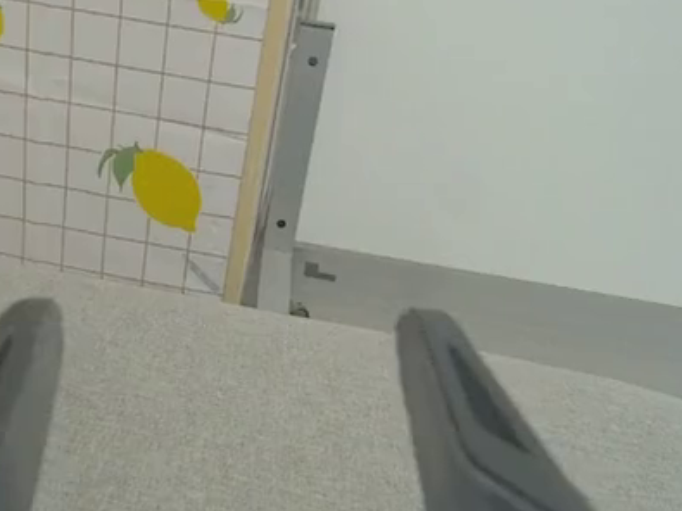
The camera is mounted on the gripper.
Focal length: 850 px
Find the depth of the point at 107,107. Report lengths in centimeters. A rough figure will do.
Roughly 89cm

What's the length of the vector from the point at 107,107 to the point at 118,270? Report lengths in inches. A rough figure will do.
Roughly 8in

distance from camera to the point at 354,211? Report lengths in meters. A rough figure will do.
Roughly 1.14m

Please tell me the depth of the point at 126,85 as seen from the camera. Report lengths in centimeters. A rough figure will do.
Roughly 88cm

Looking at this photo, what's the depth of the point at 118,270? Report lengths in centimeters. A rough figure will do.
Roughly 97cm

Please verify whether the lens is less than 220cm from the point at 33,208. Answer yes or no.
Yes

